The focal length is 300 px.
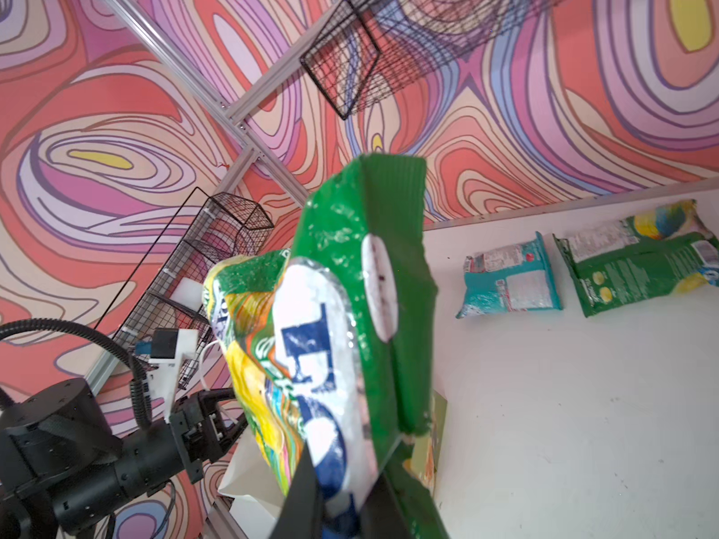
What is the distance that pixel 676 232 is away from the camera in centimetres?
42.5

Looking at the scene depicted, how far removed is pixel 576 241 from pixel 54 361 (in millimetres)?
908

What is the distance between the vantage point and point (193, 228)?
649 mm

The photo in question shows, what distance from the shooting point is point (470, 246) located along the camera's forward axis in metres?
0.661

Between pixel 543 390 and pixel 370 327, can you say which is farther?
pixel 543 390

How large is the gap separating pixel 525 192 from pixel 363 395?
67.7 centimetres

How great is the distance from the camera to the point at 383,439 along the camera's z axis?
64 millimetres

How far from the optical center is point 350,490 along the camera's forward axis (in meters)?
0.062

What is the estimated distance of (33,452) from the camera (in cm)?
23.1

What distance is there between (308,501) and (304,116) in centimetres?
73.2

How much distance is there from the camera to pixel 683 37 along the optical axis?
0.389m

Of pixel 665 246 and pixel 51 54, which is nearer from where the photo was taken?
pixel 665 246

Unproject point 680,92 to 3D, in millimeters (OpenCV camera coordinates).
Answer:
(416, -215, 428)

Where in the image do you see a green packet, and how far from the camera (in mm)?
(644,261), 424 mm

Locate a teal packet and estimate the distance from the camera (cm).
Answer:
(510, 279), 52.5 cm

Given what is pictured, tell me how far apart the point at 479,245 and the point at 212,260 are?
0.598 metres

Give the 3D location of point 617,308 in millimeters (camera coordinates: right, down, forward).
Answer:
(353, 50, 446)

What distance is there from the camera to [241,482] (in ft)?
1.095

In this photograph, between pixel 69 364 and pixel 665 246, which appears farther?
pixel 69 364
